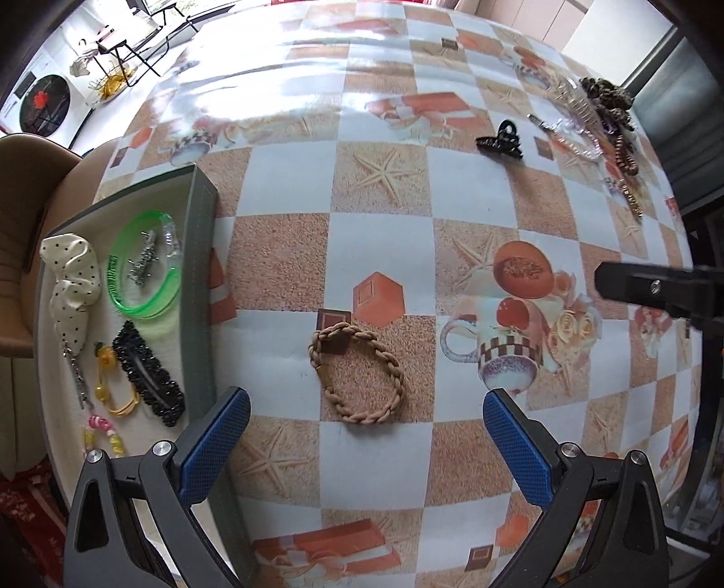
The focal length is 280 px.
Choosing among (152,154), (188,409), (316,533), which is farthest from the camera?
(152,154)

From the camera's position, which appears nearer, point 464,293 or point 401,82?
point 464,293

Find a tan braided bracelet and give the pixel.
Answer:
[358, 372]

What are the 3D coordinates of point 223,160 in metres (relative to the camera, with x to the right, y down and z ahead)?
(-0.112, -0.118, 0.178)

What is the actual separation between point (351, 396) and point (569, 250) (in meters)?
0.198

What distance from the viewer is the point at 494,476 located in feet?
0.494

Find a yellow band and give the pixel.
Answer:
(110, 390)

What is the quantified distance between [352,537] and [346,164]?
0.848ft

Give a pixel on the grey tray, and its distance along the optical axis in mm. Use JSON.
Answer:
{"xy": [199, 253], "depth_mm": 149}

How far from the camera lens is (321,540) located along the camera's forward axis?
0.461 feet

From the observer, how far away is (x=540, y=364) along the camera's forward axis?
0.532ft

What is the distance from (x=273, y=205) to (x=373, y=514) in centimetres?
21.6

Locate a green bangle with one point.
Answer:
(141, 267)

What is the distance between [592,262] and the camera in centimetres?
17.6

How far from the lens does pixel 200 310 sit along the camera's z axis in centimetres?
14.7

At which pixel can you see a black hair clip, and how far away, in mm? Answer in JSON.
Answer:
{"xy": [148, 372], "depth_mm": 139}

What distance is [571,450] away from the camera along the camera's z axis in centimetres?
6.1

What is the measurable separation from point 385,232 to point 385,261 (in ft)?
0.063

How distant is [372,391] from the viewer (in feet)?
0.518

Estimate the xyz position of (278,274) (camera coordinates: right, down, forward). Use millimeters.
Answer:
(-54, -21, 166)

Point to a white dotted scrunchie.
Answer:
[72, 276]

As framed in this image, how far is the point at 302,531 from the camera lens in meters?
0.141

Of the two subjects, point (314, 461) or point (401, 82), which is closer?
point (314, 461)
